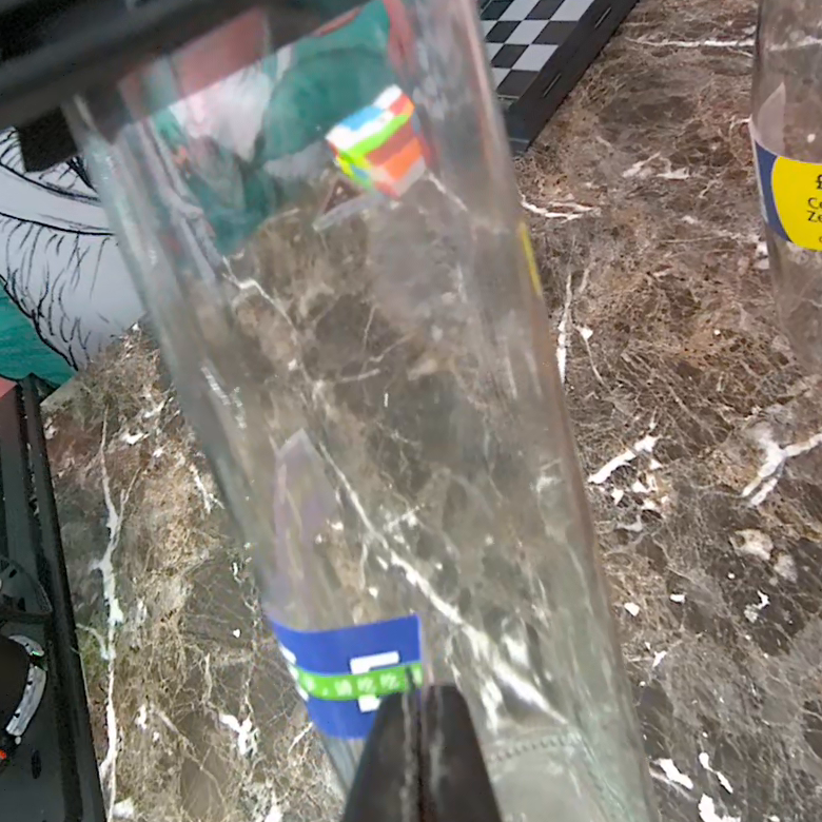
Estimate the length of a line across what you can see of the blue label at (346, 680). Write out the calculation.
Actual size ≈ 1.9 cm
Opposite edges: (298, 682), (422, 679)
Size in the image = √((422 - 298)² + (682 - 679)²) = 124 px
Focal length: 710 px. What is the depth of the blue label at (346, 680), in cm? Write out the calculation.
Depth = focal length × actual size / size in the image = 710 × 1.9 / 124 = 10.9 cm
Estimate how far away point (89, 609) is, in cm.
46.4
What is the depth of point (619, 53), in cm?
56.2
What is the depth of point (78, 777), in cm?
39.2
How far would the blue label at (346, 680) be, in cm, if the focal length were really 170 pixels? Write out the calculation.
Depth = focal length × actual size / size in the image = 170 × 1.9 / 124 = 2.6 cm
